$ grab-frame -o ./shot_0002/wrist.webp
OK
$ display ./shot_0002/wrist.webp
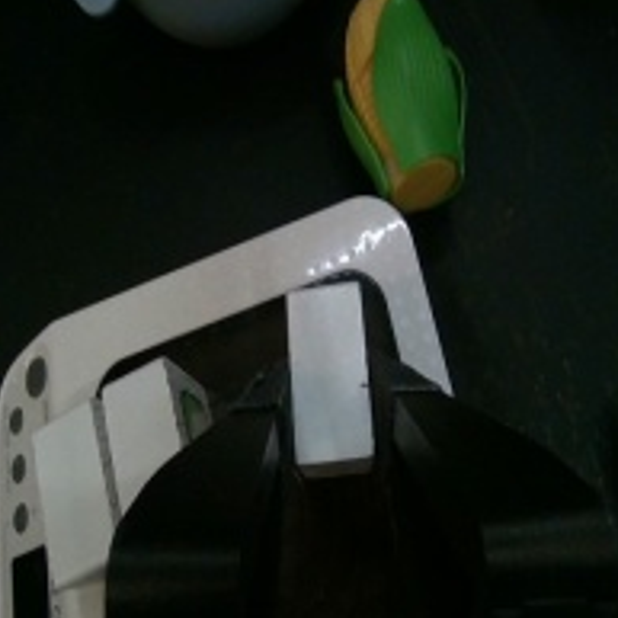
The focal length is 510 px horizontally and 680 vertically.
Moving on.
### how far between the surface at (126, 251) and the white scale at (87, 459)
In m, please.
0.094 meters.

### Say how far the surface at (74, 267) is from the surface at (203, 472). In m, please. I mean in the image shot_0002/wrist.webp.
0.169 meters.

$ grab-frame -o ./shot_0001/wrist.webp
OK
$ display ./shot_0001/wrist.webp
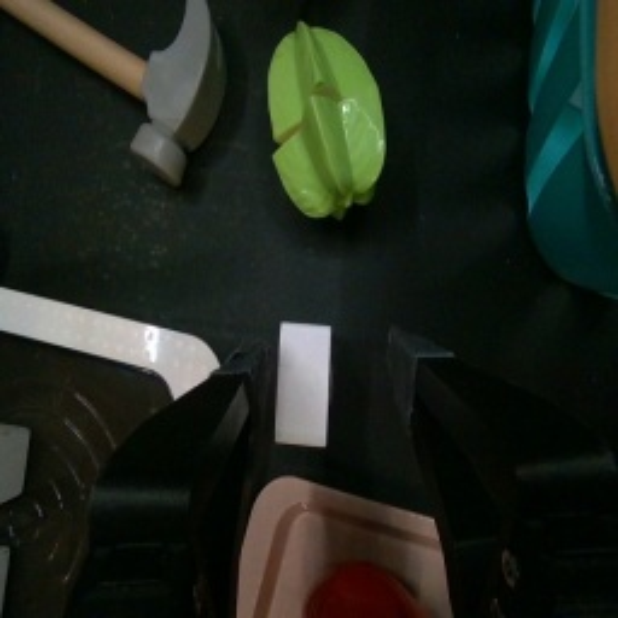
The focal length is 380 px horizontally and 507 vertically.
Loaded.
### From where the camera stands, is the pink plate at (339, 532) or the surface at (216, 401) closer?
The surface at (216, 401).

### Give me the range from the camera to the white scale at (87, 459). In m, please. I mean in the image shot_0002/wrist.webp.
0.147 meters.

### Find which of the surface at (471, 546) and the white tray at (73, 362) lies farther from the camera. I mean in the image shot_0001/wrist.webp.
The white tray at (73, 362).

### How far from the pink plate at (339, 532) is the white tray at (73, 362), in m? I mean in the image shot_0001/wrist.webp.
0.133 meters.

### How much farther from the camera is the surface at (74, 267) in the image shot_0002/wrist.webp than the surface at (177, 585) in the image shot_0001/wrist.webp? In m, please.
0.161 meters.

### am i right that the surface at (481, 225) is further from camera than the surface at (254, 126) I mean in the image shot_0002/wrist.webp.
Nope.

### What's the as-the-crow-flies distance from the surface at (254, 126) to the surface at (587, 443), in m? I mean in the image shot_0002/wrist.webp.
0.165 meters.

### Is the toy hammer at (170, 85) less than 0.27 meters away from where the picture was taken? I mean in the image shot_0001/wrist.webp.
Yep.

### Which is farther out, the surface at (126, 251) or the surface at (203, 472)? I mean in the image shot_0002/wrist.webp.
The surface at (126, 251).

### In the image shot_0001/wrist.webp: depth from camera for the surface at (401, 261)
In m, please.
0.171 meters.

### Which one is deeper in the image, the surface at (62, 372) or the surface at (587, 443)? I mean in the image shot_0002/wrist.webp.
The surface at (62, 372).

